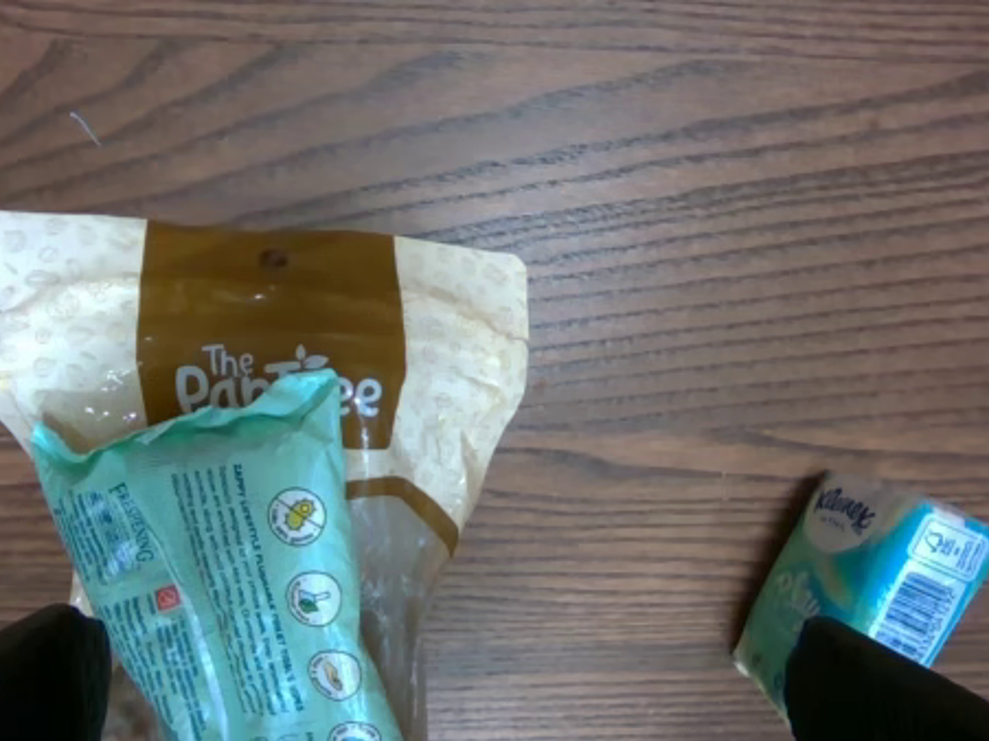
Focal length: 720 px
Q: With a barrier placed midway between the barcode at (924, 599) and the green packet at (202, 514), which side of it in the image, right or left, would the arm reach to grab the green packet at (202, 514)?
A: Left.
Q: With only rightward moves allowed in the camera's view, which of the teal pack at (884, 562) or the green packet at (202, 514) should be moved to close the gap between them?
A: The green packet.
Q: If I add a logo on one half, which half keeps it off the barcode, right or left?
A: Left.
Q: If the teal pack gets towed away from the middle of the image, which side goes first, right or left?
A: Right.
